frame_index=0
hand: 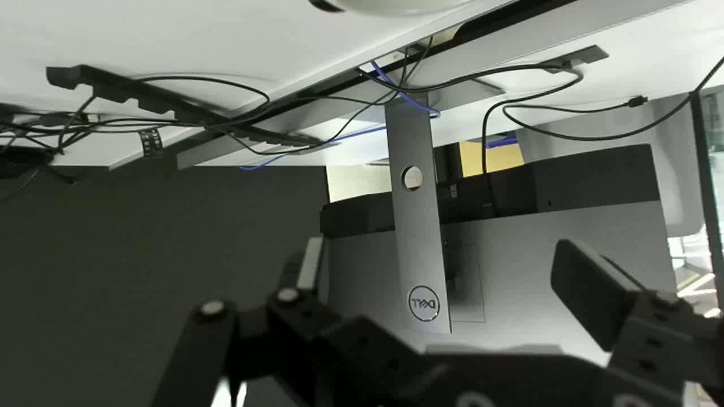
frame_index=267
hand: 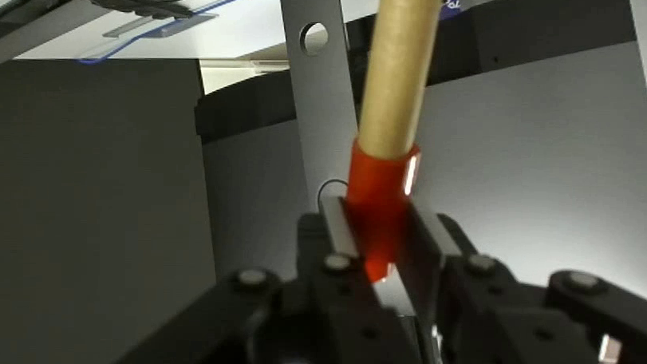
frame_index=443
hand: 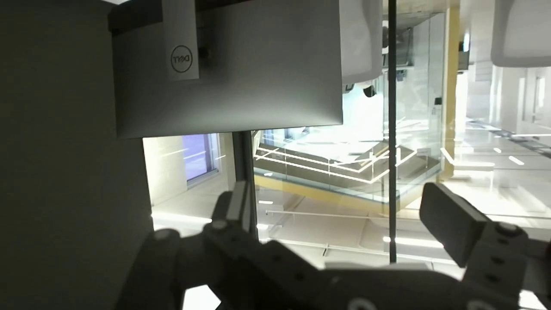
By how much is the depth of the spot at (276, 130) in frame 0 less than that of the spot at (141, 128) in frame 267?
56.2 cm
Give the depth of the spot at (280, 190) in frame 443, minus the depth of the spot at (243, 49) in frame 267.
344.7 cm
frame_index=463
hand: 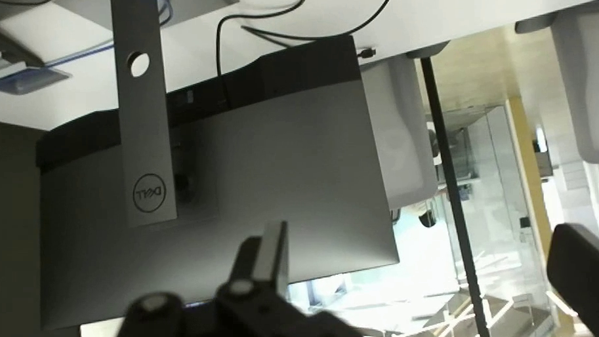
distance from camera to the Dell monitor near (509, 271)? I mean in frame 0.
64.8 cm
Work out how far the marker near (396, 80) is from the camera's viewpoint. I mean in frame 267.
14.2 cm
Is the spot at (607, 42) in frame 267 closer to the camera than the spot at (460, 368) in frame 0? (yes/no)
no
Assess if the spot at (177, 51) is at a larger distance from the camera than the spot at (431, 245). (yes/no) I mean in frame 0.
no
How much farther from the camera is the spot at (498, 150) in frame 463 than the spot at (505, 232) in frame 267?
408.7 cm
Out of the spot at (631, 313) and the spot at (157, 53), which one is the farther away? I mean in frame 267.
the spot at (157, 53)
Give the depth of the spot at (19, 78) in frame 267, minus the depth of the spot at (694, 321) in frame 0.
101.2 cm
